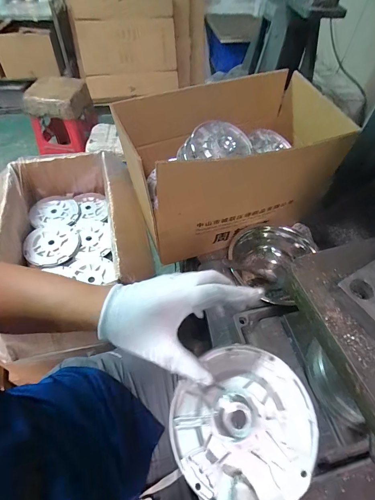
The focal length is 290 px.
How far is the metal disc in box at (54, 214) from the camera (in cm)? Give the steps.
Edges: (28, 213), (80, 210)
Physical span ~ 15.0 cm
Span in the image = sqrt((80 - 28)**2 + (213 - 210)**2) = 52 px
Depth = focal length * physical span / span in the image = 290 * 15.0 / 52 = 83.7 cm
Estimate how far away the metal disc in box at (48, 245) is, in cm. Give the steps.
Edges: (22, 246), (79, 246)
Physical span ~ 15.3 cm
Span in the image = 79 - 22 = 57 px
Depth = focal length * physical span / span in the image = 290 * 15.3 / 57 = 77.8 cm
